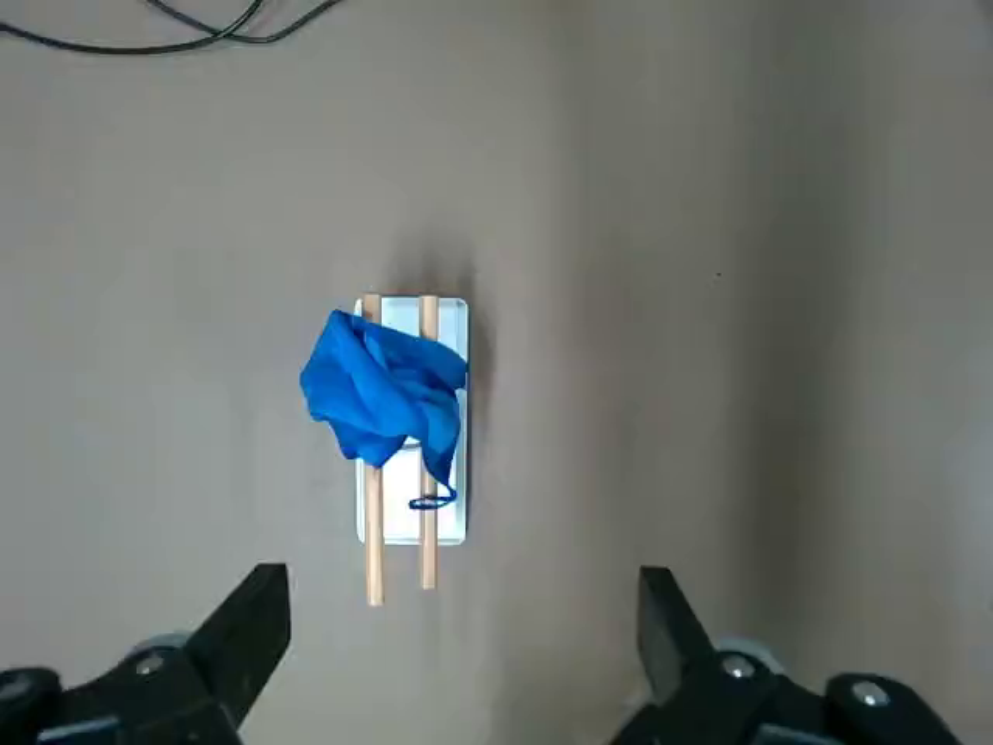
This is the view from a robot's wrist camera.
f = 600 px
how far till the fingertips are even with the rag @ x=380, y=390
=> 250 millimetres.
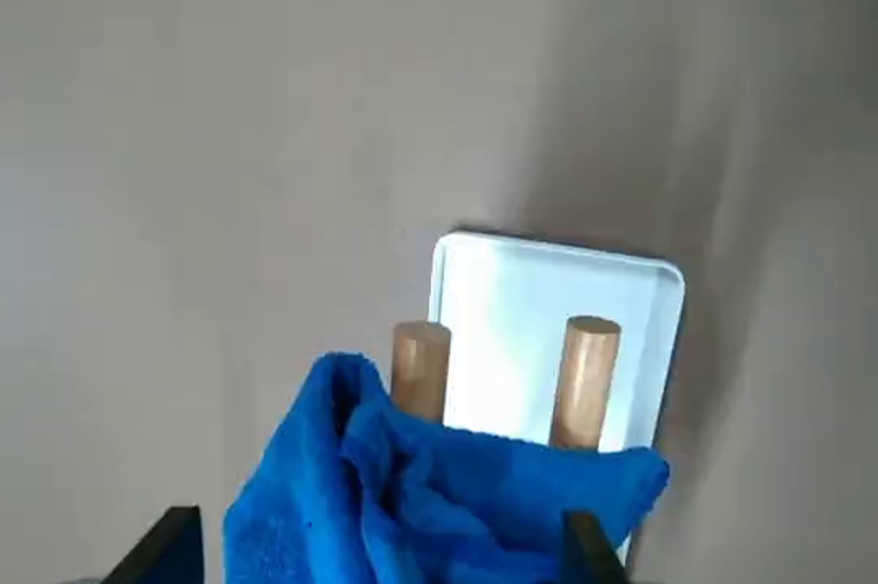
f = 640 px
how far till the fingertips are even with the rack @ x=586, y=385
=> 23 millimetres.
